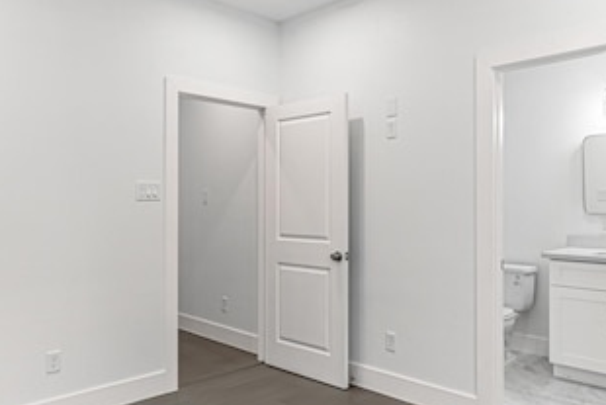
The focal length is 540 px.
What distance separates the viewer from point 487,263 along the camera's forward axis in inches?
119

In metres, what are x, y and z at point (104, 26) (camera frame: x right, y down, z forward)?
(-1.21, -1.08, 3.28)

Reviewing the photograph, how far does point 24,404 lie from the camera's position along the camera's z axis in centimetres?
295

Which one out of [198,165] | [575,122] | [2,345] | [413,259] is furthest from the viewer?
[198,165]

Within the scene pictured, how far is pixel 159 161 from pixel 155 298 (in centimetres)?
89

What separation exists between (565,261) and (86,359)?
3.23 metres

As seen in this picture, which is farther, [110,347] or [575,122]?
[575,122]

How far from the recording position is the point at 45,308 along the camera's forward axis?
303cm

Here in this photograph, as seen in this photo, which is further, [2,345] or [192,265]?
[192,265]

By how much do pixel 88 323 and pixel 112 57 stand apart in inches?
63.6

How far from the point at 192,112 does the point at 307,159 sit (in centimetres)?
186

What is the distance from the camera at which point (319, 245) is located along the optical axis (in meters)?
3.77

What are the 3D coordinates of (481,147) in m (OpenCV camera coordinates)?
(1.01, -0.31, 3.04)

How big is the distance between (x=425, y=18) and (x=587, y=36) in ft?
3.25

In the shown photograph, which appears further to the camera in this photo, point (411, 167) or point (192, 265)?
point (192, 265)

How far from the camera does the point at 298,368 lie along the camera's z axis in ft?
12.9

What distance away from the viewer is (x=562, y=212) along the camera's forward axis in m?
4.41

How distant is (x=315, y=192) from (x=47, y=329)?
1874 mm

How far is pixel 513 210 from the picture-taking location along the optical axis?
15.4ft

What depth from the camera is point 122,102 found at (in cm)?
334

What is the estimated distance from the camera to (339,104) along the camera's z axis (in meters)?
3.63

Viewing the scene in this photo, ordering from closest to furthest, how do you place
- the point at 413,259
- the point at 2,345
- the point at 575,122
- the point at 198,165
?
the point at 2,345 < the point at 413,259 < the point at 575,122 < the point at 198,165

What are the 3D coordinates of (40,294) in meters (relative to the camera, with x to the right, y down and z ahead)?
(-1.46, 0.51, 3.00)
